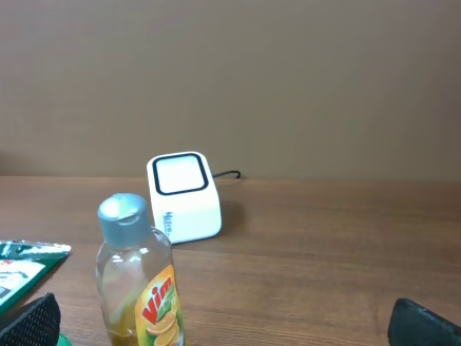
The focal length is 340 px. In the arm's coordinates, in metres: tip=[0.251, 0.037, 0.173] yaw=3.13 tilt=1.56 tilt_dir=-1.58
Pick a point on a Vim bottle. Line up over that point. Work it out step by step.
Vim bottle: at (143, 306)
Where the gripper would land: below the image
Error right in the image ≈ -0.060 m
Error up in the image ≈ 0.103 m
Image right, in the arm's axes = (cos(yaw), sin(yaw)) = (cos(3.13), sin(3.13)) = (-1.000, 0.012)
Image up, in the arm's axes = (-sin(yaw), cos(yaw)) = (-0.012, -1.000)
Move = error right * image right + error up * image up = -0.060 * (-1.000, 0.012) + 0.103 * (-0.012, -1.000) = (0.059, -0.104) m
Goal = tip + move = (0.251, 0.037) + (0.059, -0.104) = (0.310, -0.067) m
Distance to move = sqrt(0.059^2 + (-0.104)^2) = 0.120 m
Lined up before the move (within 0.02 m)? 0.120 >= 0.02, so no
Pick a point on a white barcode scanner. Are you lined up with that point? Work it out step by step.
White barcode scanner: at (184, 197)
Where the gripper would land: below the image
Error right in the image ≈ -0.063 m
Error up in the image ≈ 0.333 m
Image right, in the arm's axes = (cos(yaw), sin(yaw)) = (cos(3.13), sin(3.13)) = (-1.000, 0.012)
Image up, in the arm's axes = (-sin(yaw), cos(yaw)) = (-0.012, -1.000)
Move = error right * image right + error up * image up = -0.063 * (-1.000, 0.012) + 0.333 * (-0.012, -1.000) = (0.059, -0.334) m
Goal = tip + move = (0.251, 0.037) + (0.059, -0.334) = (0.310, -0.297) m
Distance to move = sqrt(0.059^2 + (-0.334)^2) = 0.339 m
Lined up (within 0.02 m)? 0.339 >= 0.02, so no
